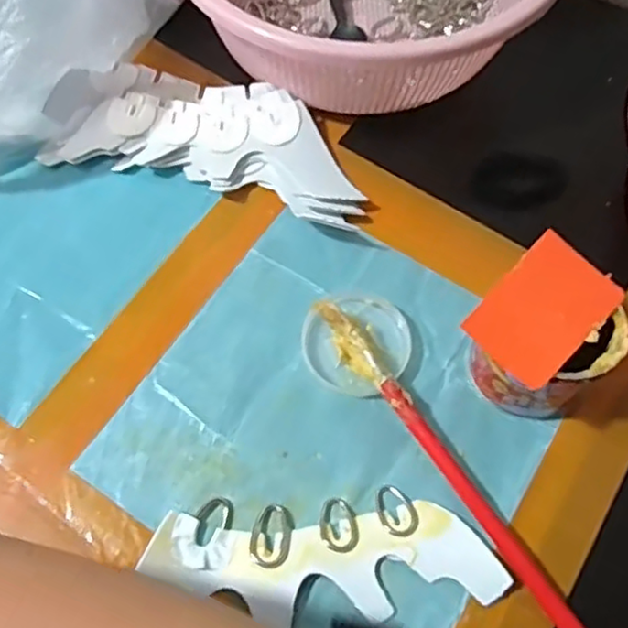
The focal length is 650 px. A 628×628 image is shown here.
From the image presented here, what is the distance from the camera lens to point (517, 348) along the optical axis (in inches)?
13.36

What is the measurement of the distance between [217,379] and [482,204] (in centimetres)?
22.8

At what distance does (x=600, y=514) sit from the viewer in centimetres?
38.1

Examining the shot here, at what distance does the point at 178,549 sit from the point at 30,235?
9.39 inches

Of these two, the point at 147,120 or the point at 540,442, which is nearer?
the point at 540,442

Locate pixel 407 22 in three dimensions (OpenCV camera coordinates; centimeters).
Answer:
(7.6, -24.3, 54.0)

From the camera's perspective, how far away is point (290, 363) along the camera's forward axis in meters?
0.410

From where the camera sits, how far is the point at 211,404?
0.396 meters

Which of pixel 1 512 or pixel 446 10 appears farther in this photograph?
pixel 446 10

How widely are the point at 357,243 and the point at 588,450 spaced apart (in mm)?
189

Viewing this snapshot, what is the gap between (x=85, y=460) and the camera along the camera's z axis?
1.238ft

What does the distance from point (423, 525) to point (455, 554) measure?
0.021 metres

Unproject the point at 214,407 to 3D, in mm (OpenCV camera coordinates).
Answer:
(-62, 57, 396)

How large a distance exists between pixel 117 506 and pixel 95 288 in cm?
14.2

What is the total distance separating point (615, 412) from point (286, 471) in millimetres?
197

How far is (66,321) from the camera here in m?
0.412

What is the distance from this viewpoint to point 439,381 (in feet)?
1.341

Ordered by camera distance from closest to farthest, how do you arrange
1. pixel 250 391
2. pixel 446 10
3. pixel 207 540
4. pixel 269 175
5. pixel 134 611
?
pixel 134 611, pixel 207 540, pixel 250 391, pixel 269 175, pixel 446 10

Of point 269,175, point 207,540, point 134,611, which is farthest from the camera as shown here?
point 269,175

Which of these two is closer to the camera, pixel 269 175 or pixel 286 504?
pixel 286 504

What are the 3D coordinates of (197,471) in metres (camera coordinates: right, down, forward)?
(-0.069, 0.091, 0.378)

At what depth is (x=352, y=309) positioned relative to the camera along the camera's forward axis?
1.397 feet

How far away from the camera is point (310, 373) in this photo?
1.332 feet
